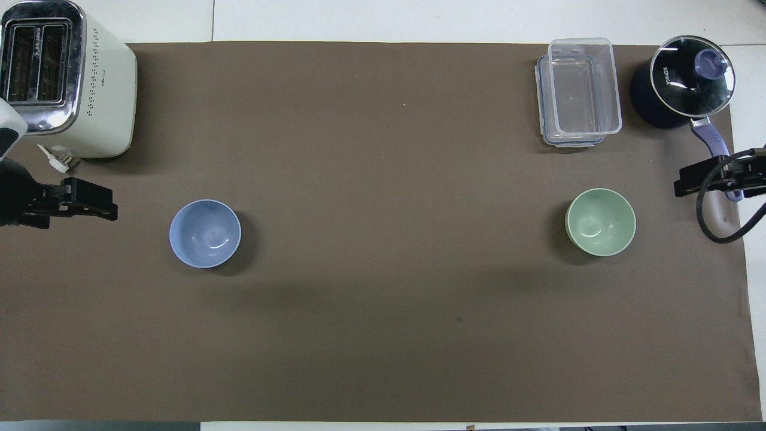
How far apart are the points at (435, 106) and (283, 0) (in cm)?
41.6
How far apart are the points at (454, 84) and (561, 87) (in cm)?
22.8
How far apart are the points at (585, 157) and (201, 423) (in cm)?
95.6
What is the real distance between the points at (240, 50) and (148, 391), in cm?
73.1
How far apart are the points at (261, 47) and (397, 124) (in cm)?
34.2
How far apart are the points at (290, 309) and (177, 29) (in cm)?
66.5
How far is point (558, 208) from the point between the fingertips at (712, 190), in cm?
32.3
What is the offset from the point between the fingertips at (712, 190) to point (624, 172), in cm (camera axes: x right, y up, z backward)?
7.9, 5.9, -33.1
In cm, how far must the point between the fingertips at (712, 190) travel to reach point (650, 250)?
34.7
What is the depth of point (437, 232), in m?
0.85
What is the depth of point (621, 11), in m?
0.91
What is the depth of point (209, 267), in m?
0.83
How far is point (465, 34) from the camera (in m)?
0.91
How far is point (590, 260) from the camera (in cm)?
84.5
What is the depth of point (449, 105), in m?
0.89
